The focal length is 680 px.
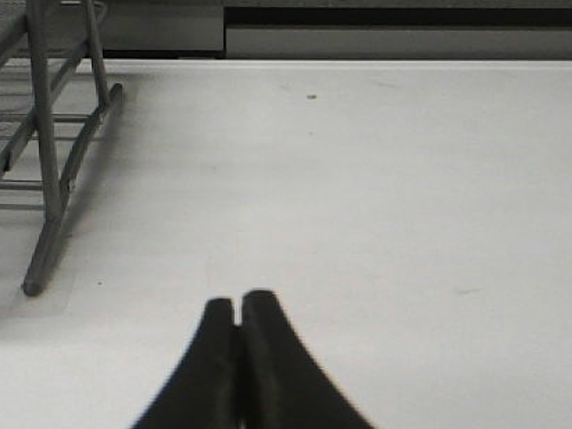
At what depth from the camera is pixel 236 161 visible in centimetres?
51.4

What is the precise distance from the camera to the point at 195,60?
676mm

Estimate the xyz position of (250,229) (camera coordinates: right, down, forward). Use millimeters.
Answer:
(-23, 10, 442)

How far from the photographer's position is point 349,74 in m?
0.656

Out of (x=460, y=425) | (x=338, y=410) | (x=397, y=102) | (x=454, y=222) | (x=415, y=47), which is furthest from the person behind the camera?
(x=415, y=47)

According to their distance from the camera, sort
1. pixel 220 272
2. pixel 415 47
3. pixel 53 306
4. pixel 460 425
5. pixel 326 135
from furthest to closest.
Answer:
pixel 415 47, pixel 326 135, pixel 220 272, pixel 53 306, pixel 460 425

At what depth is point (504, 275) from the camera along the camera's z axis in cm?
41.4

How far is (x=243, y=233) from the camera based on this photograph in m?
0.438

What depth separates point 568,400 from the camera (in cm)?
34.0

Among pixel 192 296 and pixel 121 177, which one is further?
pixel 121 177

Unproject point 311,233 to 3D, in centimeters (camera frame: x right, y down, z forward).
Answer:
(1.6, 1.2, 44.1)

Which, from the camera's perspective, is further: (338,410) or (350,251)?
(350,251)

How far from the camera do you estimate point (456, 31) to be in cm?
67.5

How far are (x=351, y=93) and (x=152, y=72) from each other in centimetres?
19.3

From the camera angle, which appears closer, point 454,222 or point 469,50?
point 454,222

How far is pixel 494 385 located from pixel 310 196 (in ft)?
0.596

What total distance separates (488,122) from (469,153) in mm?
59

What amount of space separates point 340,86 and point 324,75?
0.094ft

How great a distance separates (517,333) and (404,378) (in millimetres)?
71

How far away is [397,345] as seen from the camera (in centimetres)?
36.3

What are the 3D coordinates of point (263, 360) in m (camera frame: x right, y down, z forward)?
(-0.003, 0.019, 0.091)

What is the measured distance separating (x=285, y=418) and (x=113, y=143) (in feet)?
1.567

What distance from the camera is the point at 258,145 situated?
21.09 inches
